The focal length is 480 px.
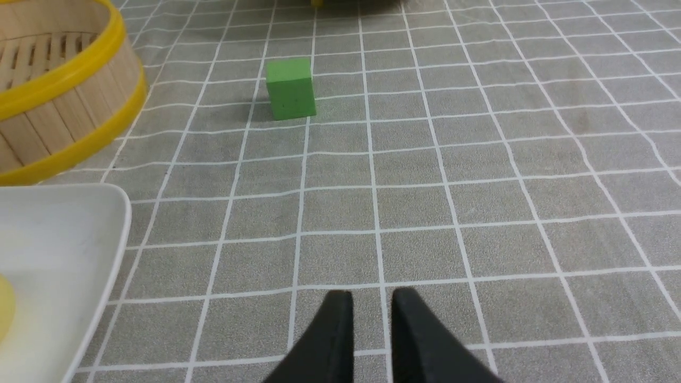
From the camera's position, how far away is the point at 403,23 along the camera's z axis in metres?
0.51

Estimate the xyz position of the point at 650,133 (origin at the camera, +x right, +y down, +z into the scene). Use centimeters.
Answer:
(21.5, -4.8, 34.7)

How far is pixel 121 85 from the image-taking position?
38.8cm

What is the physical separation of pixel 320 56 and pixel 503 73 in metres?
0.17

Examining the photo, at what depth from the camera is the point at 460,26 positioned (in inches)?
19.50

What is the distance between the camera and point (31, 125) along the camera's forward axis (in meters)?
0.33

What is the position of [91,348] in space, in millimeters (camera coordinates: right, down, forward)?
(-132, 76, 247)

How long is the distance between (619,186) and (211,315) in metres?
0.26

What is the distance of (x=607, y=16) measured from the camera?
1.610ft

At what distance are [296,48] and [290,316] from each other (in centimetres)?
31.5

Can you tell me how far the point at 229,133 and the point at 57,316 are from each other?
0.588ft

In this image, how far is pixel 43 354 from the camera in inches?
9.54

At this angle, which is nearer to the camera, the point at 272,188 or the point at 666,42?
the point at 272,188

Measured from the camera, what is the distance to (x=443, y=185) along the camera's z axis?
32.1 cm

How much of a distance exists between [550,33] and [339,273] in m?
0.35

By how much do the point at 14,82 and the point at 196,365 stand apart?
0.33m

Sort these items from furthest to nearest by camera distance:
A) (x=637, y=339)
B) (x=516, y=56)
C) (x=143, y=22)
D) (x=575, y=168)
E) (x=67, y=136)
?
(x=143, y=22), (x=516, y=56), (x=67, y=136), (x=575, y=168), (x=637, y=339)

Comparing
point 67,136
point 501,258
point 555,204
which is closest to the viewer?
point 501,258

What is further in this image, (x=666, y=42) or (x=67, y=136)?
(x=666, y=42)

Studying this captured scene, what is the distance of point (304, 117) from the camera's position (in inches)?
15.46

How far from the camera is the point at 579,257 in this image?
0.887 ft

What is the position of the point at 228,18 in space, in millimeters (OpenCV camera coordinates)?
(-139, -207, 550)
